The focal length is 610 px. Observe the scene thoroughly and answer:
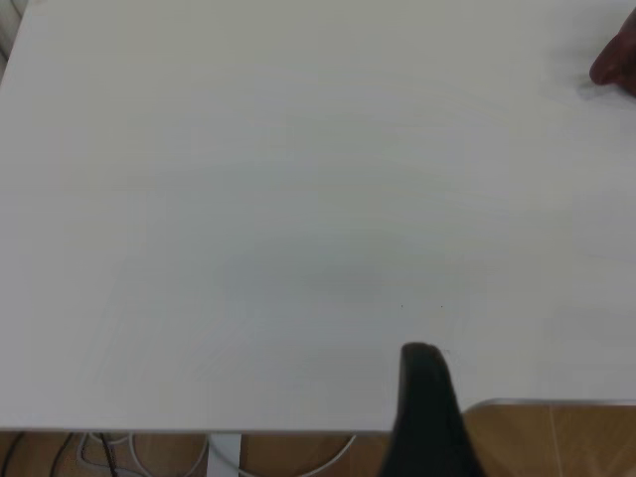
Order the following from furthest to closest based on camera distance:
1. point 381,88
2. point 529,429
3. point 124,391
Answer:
point 529,429 > point 381,88 > point 124,391

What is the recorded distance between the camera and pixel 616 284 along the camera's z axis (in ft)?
1.612

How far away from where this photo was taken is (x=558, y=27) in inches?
24.32

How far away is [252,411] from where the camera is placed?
44.8 cm

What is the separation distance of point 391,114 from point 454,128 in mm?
60

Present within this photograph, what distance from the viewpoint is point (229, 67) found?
59.6 centimetres

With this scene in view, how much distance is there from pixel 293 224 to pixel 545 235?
211 millimetres

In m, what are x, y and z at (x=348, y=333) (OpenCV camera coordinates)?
(0.018, 0.069, 0.474)

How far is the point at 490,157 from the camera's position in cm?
54.7

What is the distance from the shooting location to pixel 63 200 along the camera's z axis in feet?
1.736

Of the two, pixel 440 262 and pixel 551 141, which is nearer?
pixel 440 262

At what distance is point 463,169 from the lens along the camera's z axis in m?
0.542

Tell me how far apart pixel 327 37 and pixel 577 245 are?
1.027 ft

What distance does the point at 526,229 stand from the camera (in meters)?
0.514

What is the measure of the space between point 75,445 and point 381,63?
0.939 metres

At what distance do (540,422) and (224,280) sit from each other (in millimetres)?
829

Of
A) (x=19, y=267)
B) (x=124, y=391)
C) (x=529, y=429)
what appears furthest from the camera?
(x=529, y=429)

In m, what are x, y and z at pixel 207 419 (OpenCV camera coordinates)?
(-0.086, 0.127, 0.446)

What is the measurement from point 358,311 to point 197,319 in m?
0.127

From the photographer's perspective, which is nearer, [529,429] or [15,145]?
[15,145]

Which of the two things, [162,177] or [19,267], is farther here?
[162,177]

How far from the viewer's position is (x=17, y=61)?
60.1 cm

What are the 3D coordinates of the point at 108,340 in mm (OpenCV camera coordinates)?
(-166, 73, 472)
